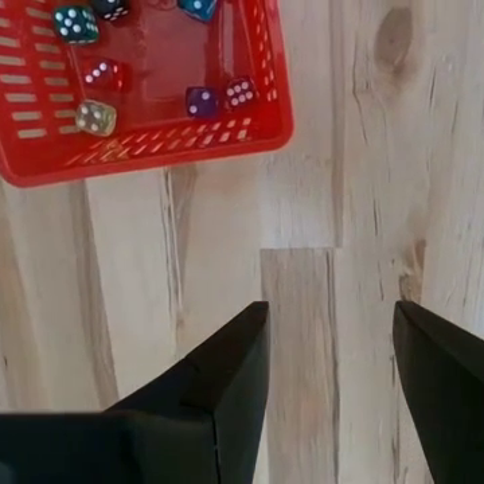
The horizontal direction the red slotted plastic basket located at (x=182, y=53) must move in the image to reach the red die located at (x=104, y=71) is left.
To reach the red die located at (x=104, y=71), the purple die located at (x=202, y=105) would have to move horizontally in the image, toward the left.
